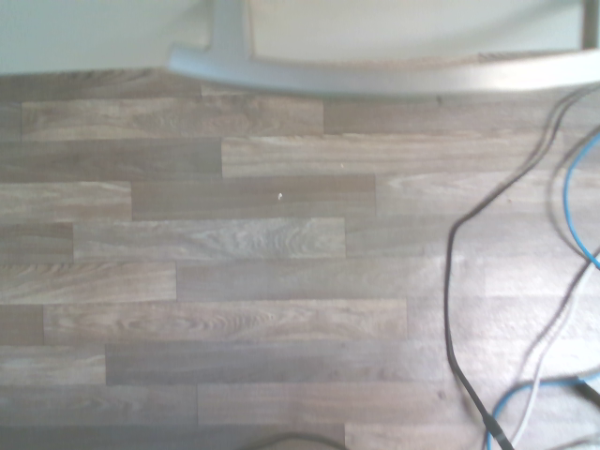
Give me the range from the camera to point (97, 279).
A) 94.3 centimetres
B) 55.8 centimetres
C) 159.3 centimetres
A
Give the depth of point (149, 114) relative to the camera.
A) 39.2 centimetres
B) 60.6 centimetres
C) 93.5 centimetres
C
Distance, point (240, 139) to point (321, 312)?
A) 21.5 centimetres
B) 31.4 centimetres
B
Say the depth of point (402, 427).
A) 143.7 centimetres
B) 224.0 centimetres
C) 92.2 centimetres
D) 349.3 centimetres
C
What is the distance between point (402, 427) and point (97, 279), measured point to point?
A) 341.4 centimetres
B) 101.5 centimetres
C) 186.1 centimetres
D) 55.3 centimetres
D
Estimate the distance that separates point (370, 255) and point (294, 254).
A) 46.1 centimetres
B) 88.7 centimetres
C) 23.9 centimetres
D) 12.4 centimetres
D
